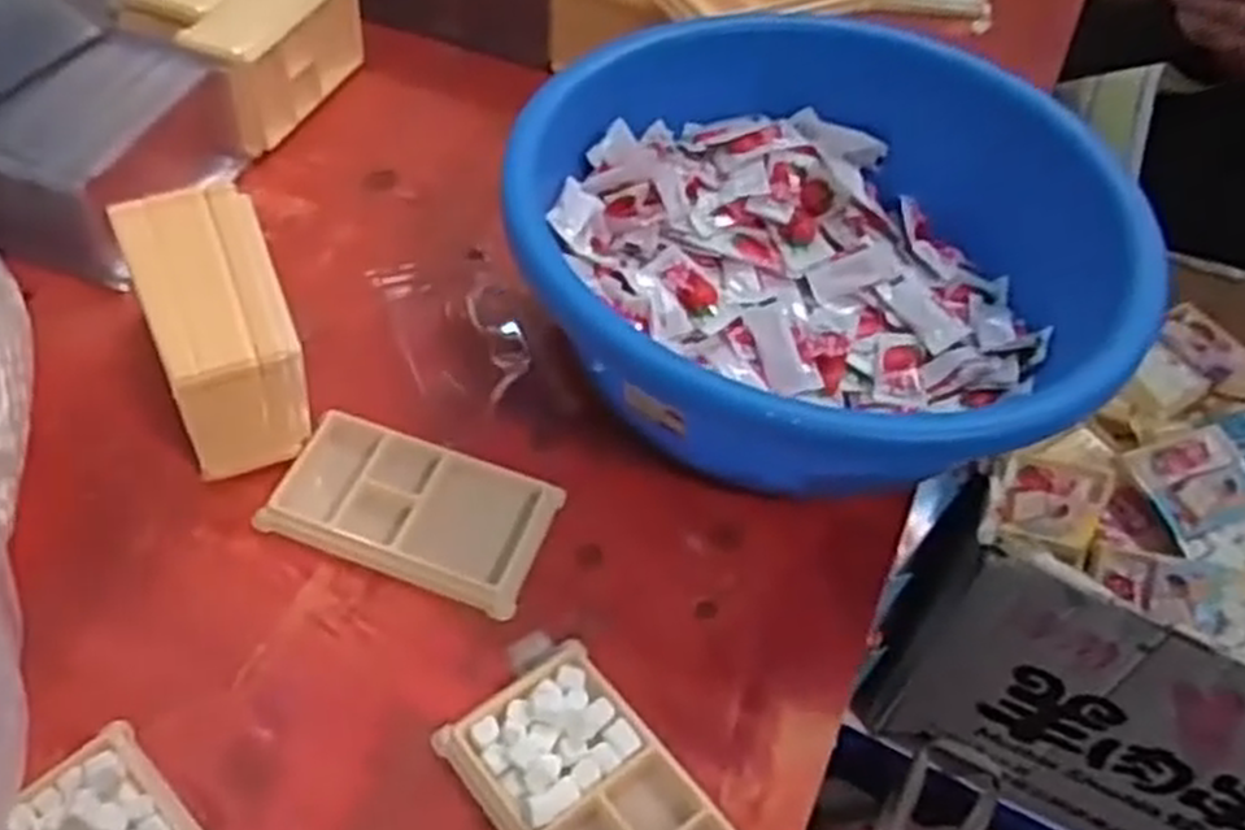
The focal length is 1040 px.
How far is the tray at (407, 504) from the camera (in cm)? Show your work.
Edges: (292, 463), (537, 556)
True span ≈ 13.3 cm
Span in the image = √((537 - 292)² + (556 - 463)²) = 262 px
Distance = focal length × true span / span in the image = 1040 × 13.3 / 262 = 52.8 cm
